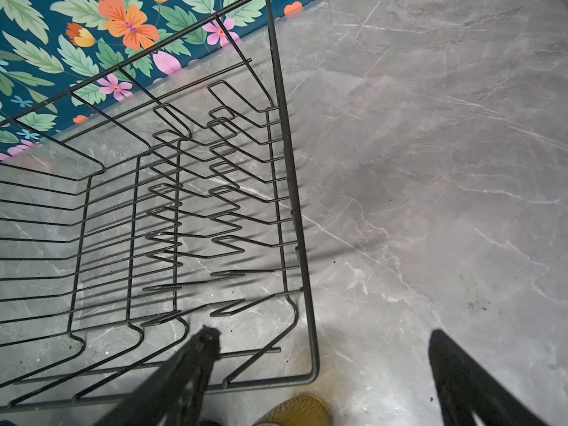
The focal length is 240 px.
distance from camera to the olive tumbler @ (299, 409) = 205 mm
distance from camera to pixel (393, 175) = 258 mm
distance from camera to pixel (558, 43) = 212 mm
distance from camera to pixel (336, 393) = 239 mm
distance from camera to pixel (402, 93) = 274 mm
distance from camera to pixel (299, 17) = 373 mm
